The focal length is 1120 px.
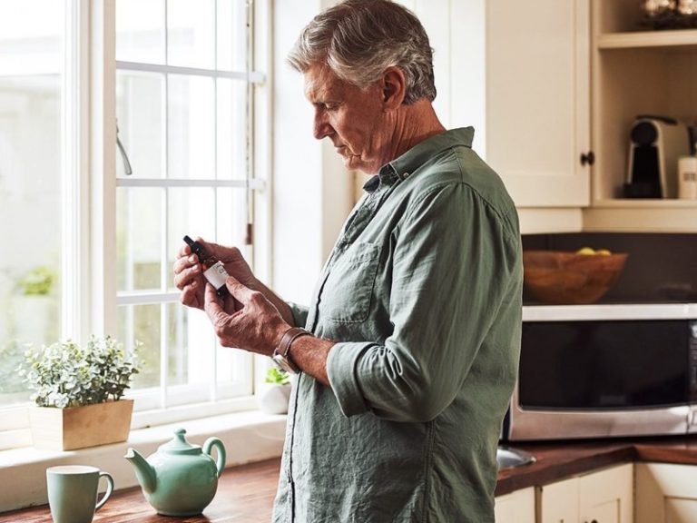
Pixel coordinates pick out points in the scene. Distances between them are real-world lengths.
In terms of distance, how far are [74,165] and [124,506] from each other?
28.9 inches

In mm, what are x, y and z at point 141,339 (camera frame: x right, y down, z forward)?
(-474, 178, 2572)

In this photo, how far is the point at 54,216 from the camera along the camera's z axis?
94.6 inches

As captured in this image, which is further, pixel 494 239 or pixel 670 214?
pixel 670 214

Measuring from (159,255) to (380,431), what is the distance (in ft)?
4.09

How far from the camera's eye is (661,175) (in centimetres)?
308

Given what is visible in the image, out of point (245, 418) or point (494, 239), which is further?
point (245, 418)

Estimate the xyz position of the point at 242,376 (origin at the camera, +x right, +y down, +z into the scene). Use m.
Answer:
(-0.26, 0.29, 2.80)

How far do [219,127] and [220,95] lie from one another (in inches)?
3.1

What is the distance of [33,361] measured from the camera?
7.50 feet

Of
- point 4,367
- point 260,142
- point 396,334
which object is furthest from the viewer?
point 260,142

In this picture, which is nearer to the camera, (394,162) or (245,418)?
(394,162)

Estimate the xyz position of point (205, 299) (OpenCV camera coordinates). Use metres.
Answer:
(-0.21, 0.06, 1.67)

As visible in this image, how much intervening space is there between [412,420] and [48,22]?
139 cm

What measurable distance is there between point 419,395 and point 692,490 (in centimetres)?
142

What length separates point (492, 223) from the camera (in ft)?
4.79

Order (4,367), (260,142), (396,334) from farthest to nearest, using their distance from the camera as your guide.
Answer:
(260,142) → (4,367) → (396,334)

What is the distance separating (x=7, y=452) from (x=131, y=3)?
40.5 inches

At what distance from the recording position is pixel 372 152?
160 centimetres

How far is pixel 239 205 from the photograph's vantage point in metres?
2.80

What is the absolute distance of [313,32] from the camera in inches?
61.0

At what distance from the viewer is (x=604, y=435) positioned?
8.83 feet

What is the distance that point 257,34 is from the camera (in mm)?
2803
